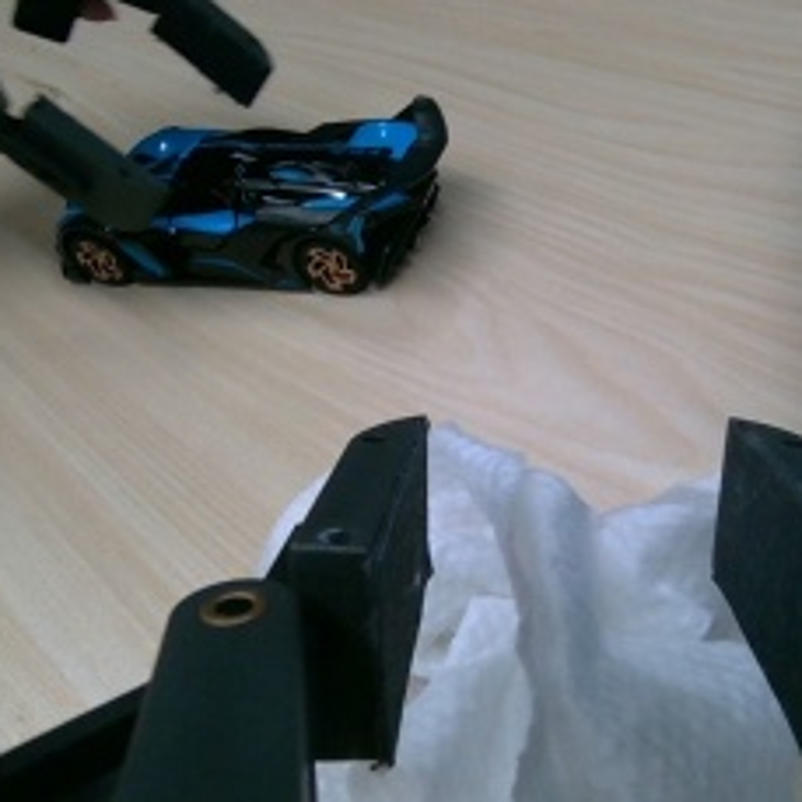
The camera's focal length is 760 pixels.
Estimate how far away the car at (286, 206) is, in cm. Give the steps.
Actual size ≈ 12.9 cm
Endpoints: (59, 233), (435, 190)
Size in pixels = √((435 − 59)² + (233 − 190)²) = 378 px
Distance = focal length × actual size ÷ size in pixels = 760 × 12.9 ÷ 378 = 25.9 cm
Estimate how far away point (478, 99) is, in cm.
32.5
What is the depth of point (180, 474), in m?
0.207
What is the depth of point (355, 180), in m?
0.245
